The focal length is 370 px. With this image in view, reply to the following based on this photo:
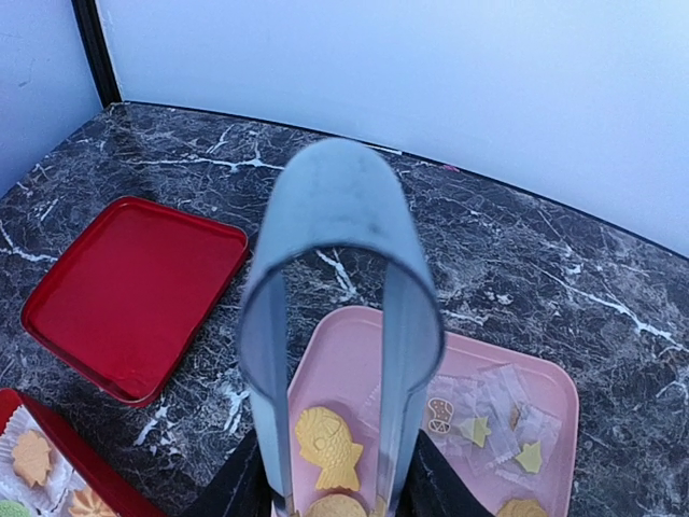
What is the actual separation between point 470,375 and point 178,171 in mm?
380

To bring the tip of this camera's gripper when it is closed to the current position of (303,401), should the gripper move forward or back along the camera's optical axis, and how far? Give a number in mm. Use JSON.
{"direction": "forward", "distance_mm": 151}

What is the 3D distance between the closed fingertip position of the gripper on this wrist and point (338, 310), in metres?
0.190

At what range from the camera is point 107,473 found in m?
0.186

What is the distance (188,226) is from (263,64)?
251 millimetres

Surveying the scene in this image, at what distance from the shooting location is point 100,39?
1.552 ft

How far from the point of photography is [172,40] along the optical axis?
44.9 centimetres

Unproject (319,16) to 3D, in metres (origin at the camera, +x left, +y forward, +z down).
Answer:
(0.018, 0.368, -0.284)

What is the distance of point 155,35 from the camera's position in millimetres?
449

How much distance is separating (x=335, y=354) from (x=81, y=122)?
0.612 meters

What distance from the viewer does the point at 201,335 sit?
0.279 metres

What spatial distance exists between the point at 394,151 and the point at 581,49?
27.0cm

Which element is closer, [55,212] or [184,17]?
[55,212]

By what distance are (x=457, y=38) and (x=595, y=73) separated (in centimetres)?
15.9

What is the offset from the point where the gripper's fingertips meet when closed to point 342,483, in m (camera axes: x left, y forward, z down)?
(-0.005, 0.112, 0.090)

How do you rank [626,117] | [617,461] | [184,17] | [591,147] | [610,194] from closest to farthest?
1. [617,461]
2. [626,117]
3. [591,147]
4. [610,194]
5. [184,17]

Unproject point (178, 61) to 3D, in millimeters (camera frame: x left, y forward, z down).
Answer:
(240, 477, -303)

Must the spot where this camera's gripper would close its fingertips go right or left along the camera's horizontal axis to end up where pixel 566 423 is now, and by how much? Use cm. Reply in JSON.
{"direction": "right", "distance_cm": 18.0}

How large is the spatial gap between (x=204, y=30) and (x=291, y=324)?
421 mm

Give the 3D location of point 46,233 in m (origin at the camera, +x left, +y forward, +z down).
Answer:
(0.337, 0.341, -0.031)

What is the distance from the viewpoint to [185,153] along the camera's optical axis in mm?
431

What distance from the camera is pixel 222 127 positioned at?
18.46 inches

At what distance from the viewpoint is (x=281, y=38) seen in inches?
15.87

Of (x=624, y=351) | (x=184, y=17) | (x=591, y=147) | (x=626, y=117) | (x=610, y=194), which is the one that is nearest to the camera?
(x=624, y=351)

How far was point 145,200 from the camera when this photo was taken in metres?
0.359

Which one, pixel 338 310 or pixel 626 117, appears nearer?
pixel 338 310

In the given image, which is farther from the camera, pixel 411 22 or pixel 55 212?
pixel 55 212
